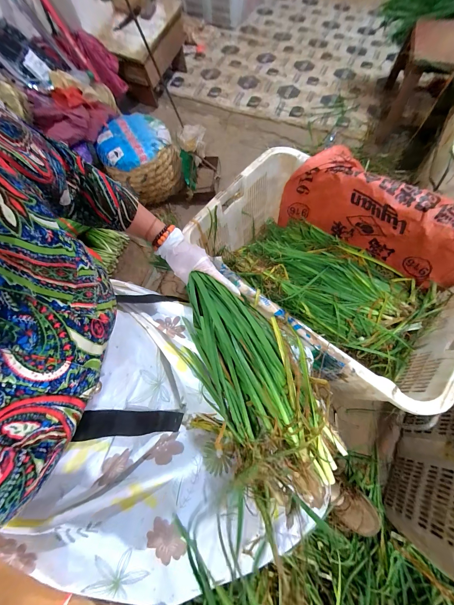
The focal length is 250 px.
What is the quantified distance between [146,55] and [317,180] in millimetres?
1157

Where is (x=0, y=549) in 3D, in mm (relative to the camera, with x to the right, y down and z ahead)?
(-274, 299, 303)

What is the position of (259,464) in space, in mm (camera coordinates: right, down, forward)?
(42, 207, 319)

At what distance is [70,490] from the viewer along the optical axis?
30.5 cm

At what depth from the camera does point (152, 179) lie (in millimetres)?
1060

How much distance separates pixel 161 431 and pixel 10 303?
0.32 meters

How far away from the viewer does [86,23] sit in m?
1.22

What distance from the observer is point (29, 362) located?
190 mm

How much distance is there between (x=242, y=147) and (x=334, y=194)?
0.80 meters

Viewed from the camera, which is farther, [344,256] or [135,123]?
[135,123]

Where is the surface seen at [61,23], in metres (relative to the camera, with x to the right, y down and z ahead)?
(-0.696, -1.174, 1.054)

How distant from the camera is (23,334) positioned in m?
0.18

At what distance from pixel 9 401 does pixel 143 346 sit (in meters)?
0.20

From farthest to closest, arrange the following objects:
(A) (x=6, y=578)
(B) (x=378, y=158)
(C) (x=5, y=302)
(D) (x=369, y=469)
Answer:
1. (B) (x=378, y=158)
2. (D) (x=369, y=469)
3. (A) (x=6, y=578)
4. (C) (x=5, y=302)

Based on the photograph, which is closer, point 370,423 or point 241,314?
point 241,314

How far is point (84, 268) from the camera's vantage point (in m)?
0.23

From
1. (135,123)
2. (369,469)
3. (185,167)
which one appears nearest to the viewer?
(369,469)

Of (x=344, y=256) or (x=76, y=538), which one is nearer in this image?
(x=76, y=538)

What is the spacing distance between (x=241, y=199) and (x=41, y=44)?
1120 mm

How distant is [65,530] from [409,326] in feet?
2.75

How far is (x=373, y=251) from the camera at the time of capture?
83.5cm

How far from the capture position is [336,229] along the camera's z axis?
86.0 centimetres

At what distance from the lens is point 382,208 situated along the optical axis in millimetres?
699
